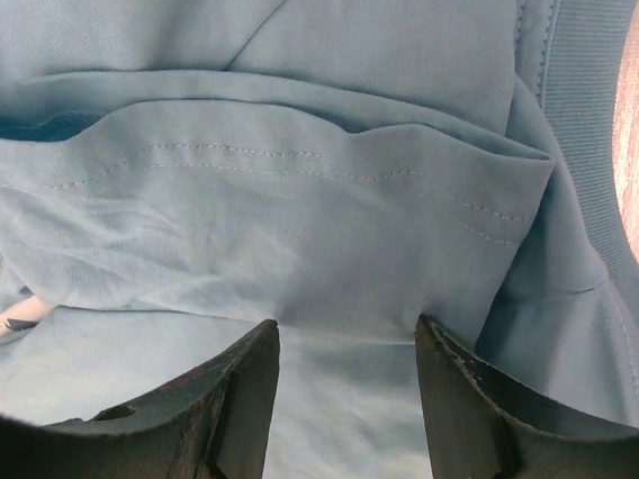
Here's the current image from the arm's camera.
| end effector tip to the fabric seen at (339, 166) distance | 5.5 cm. |
